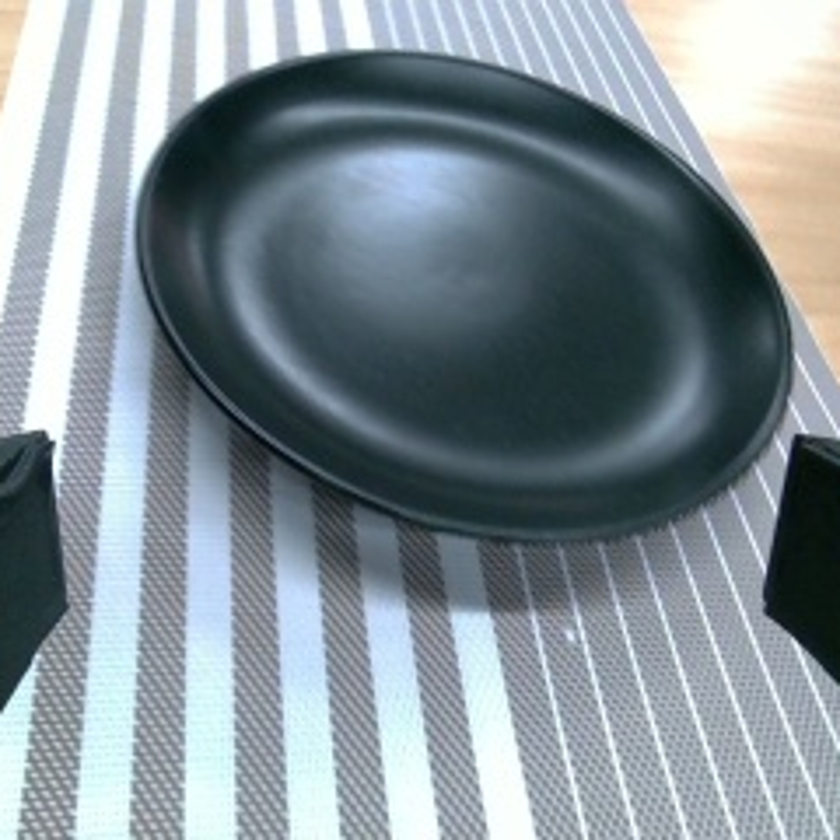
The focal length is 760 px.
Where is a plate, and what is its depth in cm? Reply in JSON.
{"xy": [463, 288], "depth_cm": 26.4}
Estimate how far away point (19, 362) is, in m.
0.22
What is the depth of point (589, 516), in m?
0.20
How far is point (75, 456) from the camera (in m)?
0.21
